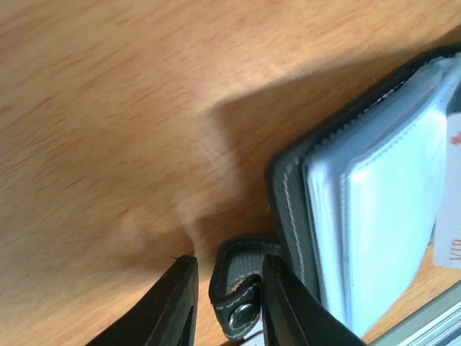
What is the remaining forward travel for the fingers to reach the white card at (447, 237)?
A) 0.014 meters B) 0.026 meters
B
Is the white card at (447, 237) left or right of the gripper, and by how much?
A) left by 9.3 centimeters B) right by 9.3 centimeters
B
